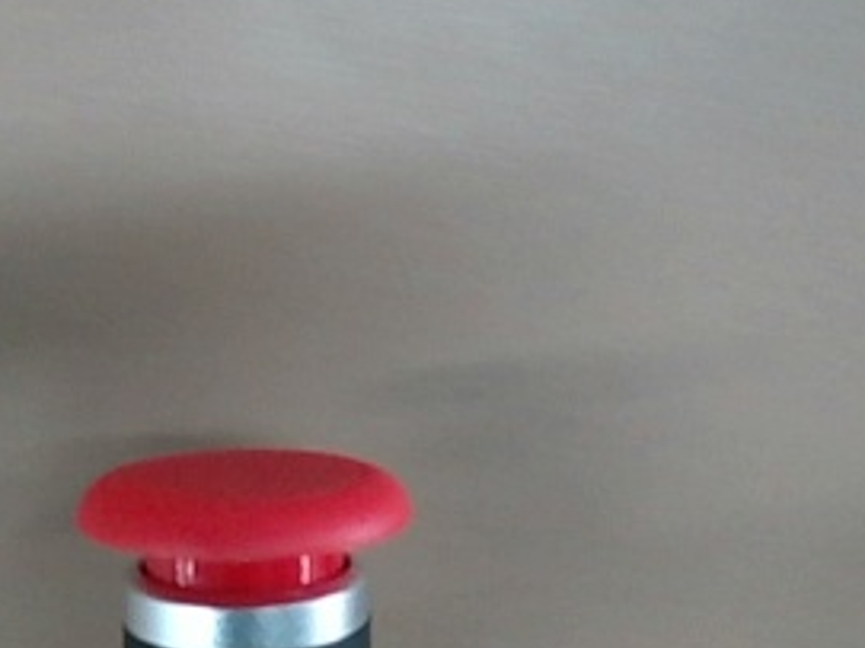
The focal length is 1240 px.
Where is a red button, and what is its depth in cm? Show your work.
Pixel: (231, 525)
Edge pixels: (81, 528), (400, 528)
Apparent span = 400 − 81 = 319 px
Real span ≈ 3.7 cm
Distance = focal length × real span ÷ apparent span = 1240 × 3.7 ÷ 319 = 14.4 cm
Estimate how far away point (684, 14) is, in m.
0.183
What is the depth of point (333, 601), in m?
0.141
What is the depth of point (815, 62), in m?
0.186
